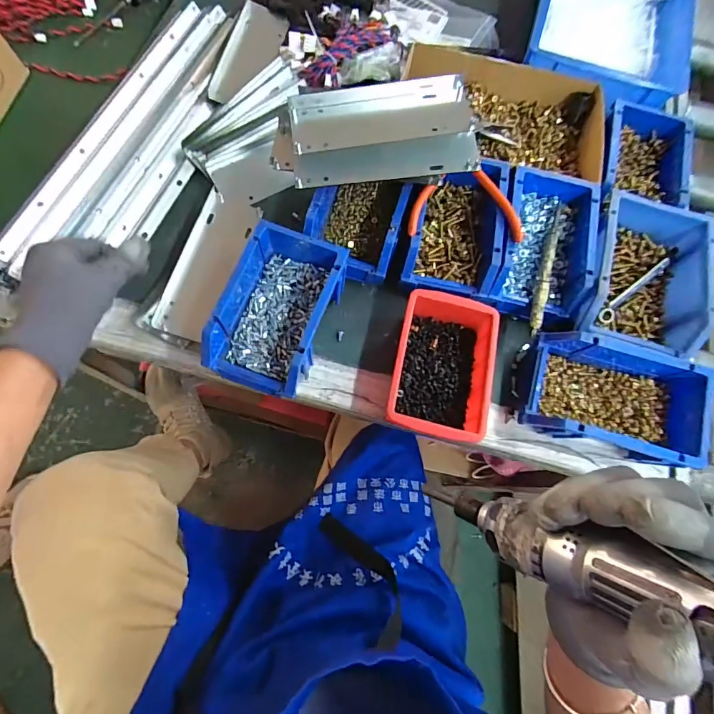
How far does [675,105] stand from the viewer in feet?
2.115

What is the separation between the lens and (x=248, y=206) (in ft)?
1.652

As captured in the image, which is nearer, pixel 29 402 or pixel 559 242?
pixel 29 402

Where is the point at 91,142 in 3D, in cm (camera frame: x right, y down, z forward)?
(-31.4, -25.5, 46.7)

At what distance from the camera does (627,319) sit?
46.5cm

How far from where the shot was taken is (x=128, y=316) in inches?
17.43

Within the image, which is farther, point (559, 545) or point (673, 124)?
point (673, 124)

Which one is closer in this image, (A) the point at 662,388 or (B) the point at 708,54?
(A) the point at 662,388

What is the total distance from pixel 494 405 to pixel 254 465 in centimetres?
83.4

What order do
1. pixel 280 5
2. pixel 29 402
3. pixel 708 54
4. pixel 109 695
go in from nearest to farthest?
pixel 29 402 → pixel 109 695 → pixel 280 5 → pixel 708 54

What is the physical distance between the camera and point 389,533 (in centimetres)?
52.9

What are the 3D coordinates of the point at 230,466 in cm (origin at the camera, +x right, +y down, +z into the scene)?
(-34.8, 29.8, 110.9)

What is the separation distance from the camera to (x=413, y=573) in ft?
1.673

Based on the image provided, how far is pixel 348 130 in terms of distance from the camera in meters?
0.399

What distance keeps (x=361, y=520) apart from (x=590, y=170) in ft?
1.756

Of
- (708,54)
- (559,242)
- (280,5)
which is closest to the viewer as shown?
(559,242)

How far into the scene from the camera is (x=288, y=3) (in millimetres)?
590

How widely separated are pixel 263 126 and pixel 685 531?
567 mm

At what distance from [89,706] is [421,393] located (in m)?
0.429

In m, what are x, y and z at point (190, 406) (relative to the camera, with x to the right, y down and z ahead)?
(-0.309, 0.090, 0.748)

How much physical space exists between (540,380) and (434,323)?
0.416 feet

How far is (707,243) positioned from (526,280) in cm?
19.2

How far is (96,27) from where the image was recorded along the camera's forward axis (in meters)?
0.640
